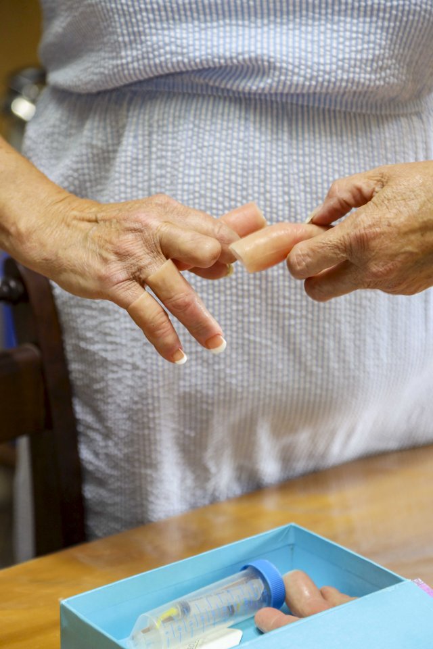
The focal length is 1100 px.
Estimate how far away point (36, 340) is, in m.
0.88
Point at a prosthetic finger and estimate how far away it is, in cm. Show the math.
Pixel: (272, 244)
Edges: (237, 258), (327, 228)
Apparent size = sqrt((327 - 237)**2 + (258 - 228)**2) = 95 px
True size ~ 6.2 cm
Depth = focal length * true size / apparent size = 1100 * 6.2 / 95 = 71.8 cm
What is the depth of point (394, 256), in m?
0.68
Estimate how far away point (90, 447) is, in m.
0.90
